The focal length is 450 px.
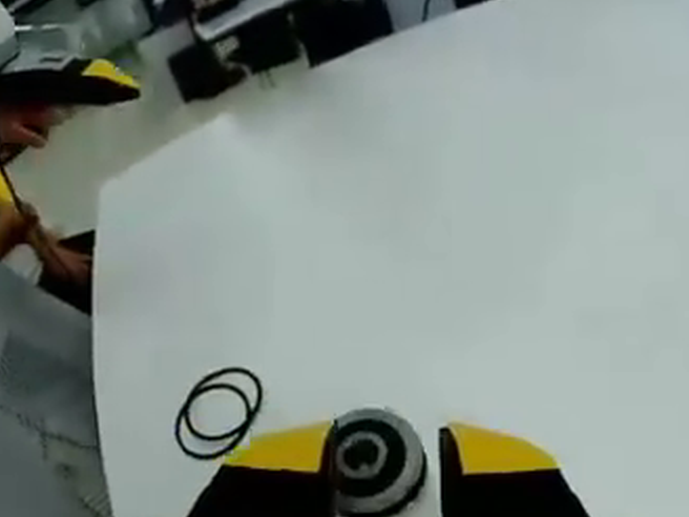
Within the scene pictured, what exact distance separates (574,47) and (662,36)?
0.405ft

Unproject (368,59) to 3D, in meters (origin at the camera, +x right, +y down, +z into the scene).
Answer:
(0.028, -0.259, 0.539)

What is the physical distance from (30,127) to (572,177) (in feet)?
1.370

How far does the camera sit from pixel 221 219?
1.117ft

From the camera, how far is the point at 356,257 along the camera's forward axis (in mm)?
259

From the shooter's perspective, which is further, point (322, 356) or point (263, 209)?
point (263, 209)

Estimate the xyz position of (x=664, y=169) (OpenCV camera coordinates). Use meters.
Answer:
(0.203, -0.052, 0.225)

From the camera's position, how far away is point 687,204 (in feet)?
0.649

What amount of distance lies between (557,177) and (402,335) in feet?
0.478

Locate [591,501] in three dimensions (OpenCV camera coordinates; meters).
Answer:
(0.083, 0.089, 0.122)

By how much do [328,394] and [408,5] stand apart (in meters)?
2.057

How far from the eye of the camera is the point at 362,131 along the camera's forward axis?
0.382 m

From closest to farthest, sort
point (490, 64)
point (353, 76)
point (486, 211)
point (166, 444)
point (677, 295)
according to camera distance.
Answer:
1. point (677, 295)
2. point (166, 444)
3. point (486, 211)
4. point (490, 64)
5. point (353, 76)

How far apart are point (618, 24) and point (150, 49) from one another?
12.522ft

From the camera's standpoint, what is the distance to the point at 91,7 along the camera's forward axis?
4.094 metres

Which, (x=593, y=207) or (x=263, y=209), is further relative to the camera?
(x=263, y=209)

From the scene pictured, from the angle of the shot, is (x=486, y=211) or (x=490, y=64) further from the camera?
(x=490, y=64)

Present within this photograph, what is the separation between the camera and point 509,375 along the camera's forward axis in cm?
17.3

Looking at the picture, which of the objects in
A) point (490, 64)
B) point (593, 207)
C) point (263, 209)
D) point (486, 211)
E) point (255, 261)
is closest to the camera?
point (593, 207)

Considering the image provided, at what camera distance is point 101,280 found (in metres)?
0.334

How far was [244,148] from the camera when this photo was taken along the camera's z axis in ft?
1.433

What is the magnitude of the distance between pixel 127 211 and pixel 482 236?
354 mm

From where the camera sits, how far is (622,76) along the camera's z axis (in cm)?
32.6
